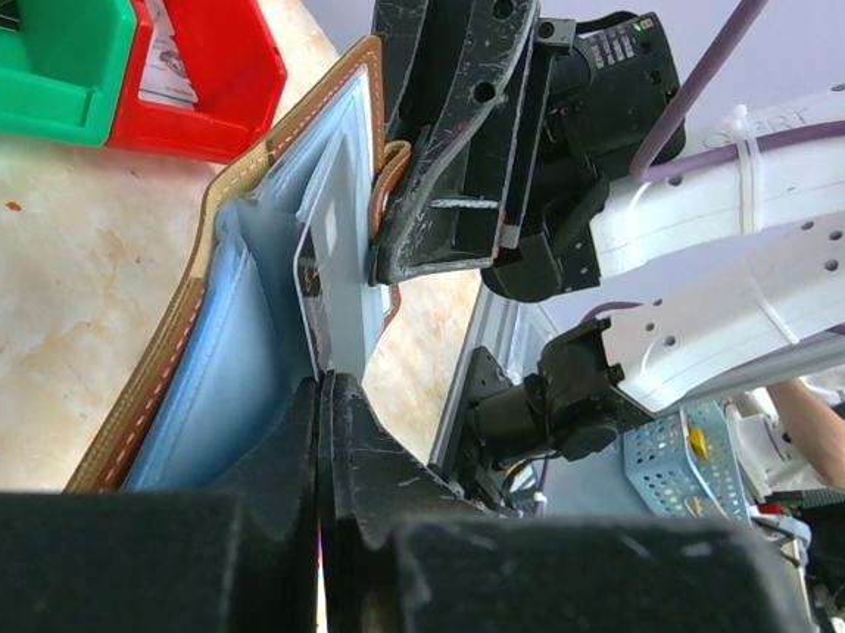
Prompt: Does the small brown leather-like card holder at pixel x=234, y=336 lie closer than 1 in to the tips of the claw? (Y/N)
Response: N

